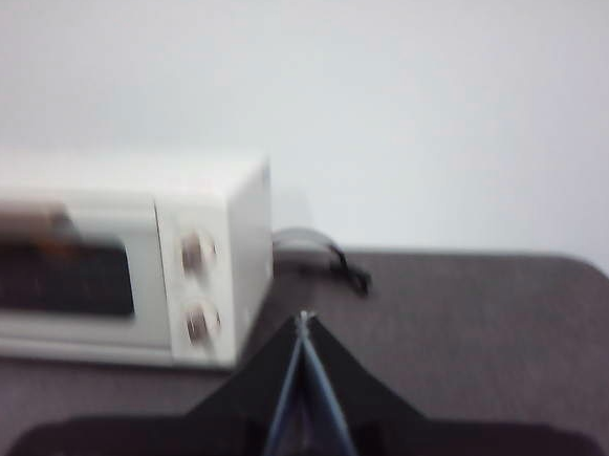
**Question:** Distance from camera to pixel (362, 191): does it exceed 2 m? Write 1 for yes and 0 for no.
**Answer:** 0

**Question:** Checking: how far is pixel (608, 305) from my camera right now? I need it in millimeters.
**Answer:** Somewhere near 650 mm.

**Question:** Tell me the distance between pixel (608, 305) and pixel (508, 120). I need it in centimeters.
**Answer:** Around 30.7 cm.

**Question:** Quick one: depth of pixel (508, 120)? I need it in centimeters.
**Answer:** Around 74.3 cm.

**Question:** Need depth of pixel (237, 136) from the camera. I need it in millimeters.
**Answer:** About 780 mm from the camera.

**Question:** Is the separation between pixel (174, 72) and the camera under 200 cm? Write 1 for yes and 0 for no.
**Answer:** 1

